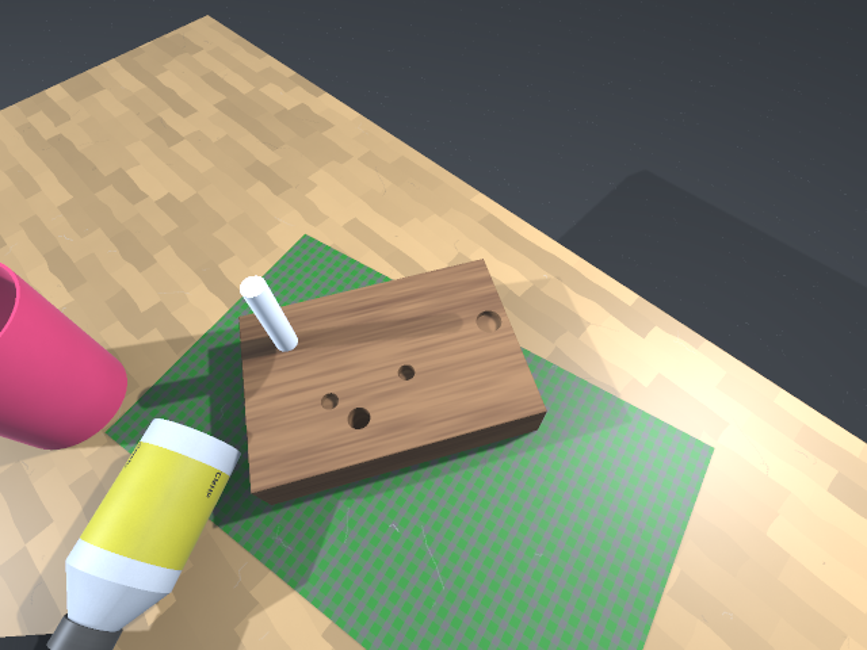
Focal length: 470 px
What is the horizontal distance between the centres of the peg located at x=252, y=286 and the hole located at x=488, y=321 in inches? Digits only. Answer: 6
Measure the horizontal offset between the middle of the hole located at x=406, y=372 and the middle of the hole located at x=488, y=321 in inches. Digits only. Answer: 3
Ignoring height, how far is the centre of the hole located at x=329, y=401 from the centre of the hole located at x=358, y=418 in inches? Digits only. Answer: 1
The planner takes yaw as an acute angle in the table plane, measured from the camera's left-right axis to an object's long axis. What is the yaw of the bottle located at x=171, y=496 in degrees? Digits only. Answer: 73
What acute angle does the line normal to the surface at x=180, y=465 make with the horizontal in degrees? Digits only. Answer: 60
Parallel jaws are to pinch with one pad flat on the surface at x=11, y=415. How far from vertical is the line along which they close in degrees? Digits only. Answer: 88
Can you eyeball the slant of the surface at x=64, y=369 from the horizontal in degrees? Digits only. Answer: 87
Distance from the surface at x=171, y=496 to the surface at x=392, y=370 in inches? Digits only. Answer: 6
